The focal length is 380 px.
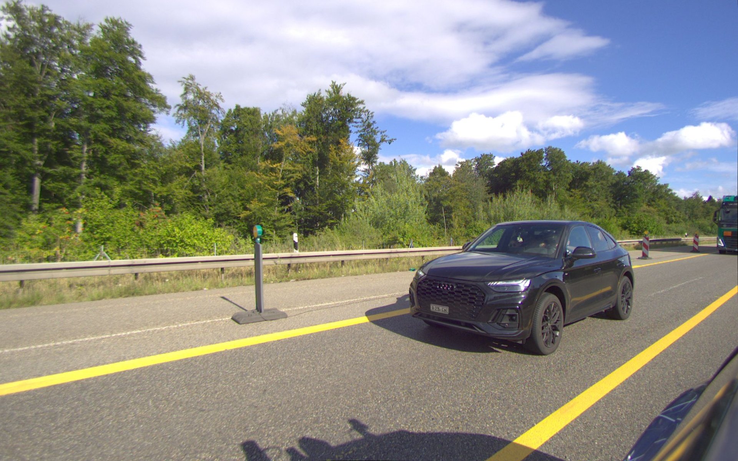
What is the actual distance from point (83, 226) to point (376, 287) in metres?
14.0

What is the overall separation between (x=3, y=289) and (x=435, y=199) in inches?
2304

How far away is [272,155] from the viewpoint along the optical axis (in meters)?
74.3

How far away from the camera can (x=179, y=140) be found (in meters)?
49.2

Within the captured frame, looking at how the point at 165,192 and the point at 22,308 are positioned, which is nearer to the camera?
the point at 22,308

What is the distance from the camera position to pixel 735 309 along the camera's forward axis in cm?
715

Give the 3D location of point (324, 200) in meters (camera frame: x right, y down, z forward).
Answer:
(-5.85, -3.61, 56.12)

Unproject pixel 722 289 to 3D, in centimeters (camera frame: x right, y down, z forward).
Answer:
(887, 151, 944)

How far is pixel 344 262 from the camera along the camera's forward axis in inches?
498

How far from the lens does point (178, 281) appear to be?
928cm

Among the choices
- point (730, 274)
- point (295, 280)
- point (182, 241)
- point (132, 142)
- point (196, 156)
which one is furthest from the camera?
point (196, 156)

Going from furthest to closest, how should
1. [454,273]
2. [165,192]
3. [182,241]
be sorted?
1. [165,192]
2. [182,241]
3. [454,273]

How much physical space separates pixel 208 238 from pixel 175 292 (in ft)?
31.5

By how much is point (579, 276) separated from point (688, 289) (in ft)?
22.4

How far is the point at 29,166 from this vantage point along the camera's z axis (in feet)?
133

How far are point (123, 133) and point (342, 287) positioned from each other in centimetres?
4111

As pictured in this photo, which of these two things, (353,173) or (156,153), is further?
(353,173)

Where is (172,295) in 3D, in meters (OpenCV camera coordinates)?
(-4.12, 1.43, 8.22)

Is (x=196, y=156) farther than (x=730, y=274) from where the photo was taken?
Yes

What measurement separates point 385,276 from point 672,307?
260 inches

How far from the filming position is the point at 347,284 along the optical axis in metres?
9.85

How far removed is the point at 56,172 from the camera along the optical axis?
42.7 m

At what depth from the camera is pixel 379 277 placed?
1117 centimetres
